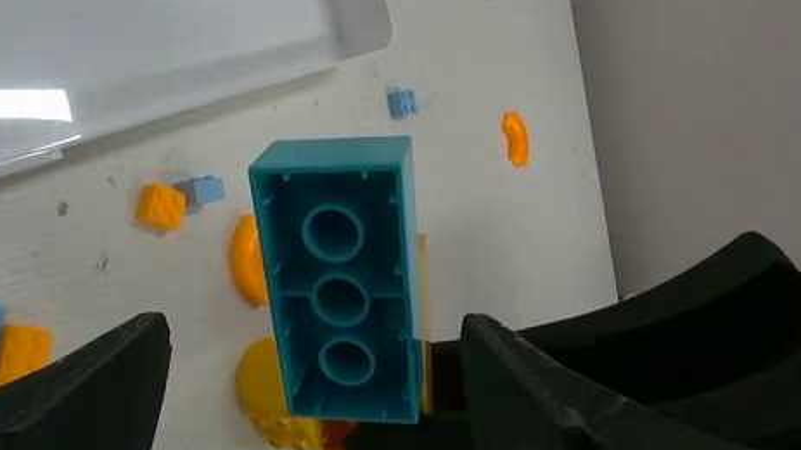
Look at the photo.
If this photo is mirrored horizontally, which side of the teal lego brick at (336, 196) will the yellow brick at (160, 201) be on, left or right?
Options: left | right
right
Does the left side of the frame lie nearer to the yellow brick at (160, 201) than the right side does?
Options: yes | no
yes
